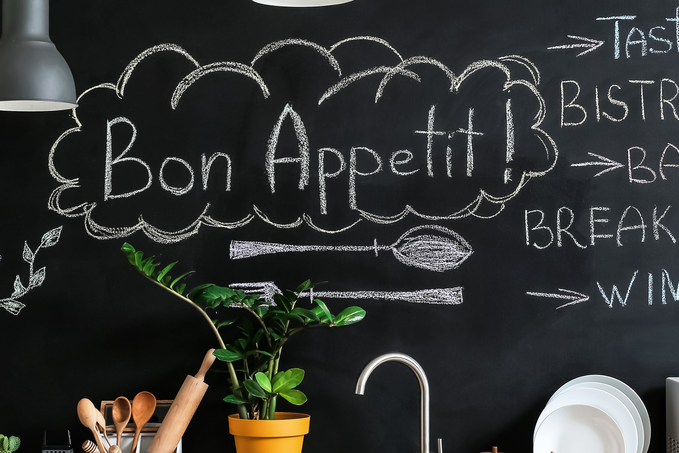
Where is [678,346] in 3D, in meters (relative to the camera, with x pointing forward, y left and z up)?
(2.66, -0.91, -0.32)

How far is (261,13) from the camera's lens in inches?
105

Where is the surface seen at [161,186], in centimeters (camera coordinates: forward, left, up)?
(265, 49, 11)

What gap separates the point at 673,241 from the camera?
8.77 feet

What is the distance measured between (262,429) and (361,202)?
67cm

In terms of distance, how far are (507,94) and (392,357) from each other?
805mm

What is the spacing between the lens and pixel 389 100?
2.67 meters

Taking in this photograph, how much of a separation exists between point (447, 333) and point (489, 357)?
0.13 metres

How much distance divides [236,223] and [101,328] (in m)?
0.47

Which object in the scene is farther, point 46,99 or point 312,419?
point 312,419

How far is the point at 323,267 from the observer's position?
2.64m

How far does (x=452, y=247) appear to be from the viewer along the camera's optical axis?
2.66 m

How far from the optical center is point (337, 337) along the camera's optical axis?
264 cm

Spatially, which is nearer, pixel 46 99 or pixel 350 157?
pixel 46 99

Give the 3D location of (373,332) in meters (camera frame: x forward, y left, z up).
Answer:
(2.65, -0.09, -0.29)

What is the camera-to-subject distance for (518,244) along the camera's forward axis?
2665mm

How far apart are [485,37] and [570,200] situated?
506 mm

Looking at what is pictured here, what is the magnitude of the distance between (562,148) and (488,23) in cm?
40

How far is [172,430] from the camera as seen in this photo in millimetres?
2432

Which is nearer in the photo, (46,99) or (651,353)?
(46,99)

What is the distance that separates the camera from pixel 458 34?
268 cm
